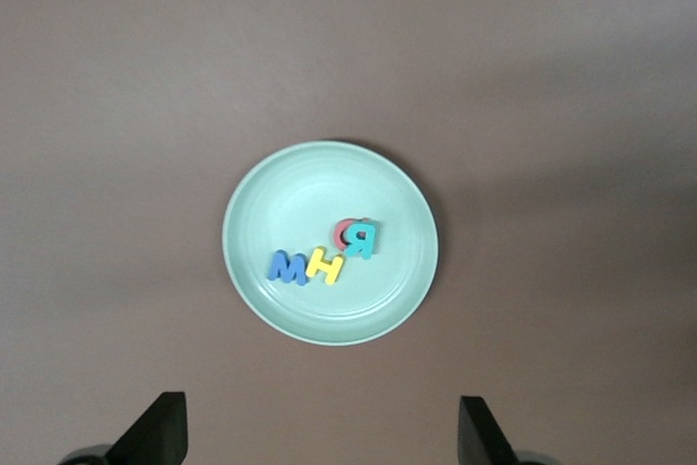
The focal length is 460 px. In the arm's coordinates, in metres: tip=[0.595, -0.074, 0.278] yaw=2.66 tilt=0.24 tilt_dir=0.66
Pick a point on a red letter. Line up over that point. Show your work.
Red letter: pixel (341, 230)
Spot straight below the gripper: (370, 223)
Error right in the image ≈ -0.028 m
Error up in the image ≈ -0.009 m
Image right, in the arm's axes = (cos(yaw), sin(yaw)) = (cos(2.66), sin(2.66)) = (-0.886, 0.463)
Image up, in the arm's axes = (-sin(yaw), cos(yaw)) = (-0.463, -0.886)
Move = error right * image right + error up * image up = -0.028 * (-0.886, 0.463) + (-0.009) * (-0.463, -0.886) = (0.029, -0.005) m
Target = tip + move = (0.595, -0.074) + (0.029, -0.005) = (0.624, -0.079) m
Length of the move = sqrt(0.029^2 + (-0.005)^2) = 0.029 m
Lined up before the move (within 0.02 m)? 0.029 >= 0.02, so no
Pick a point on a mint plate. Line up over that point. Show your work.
Mint plate: pixel (267, 192)
Spot straight below the gripper: (370, 223)
Error right in the image ≈ -0.097 m
Error up in the image ≈ 0.027 m
Image right, in the arm's axes = (cos(yaw), sin(yaw)) = (cos(2.66), sin(2.66)) = (-0.886, 0.463)
Image up, in the arm's axes = (-sin(yaw), cos(yaw)) = (-0.463, -0.886)
Move = error right * image right + error up * image up = -0.097 * (-0.886, 0.463) + 0.027 * (-0.463, -0.886) = (0.073, -0.069) m
Target = tip + move = (0.595, -0.074) + (0.073, -0.069) = (0.668, -0.143) m
Length of the move = sqrt(0.073^2 + (-0.069)^2) = 0.100 m
Lined up before the move (within 0.02 m)? 0.100 >= 0.02, so no
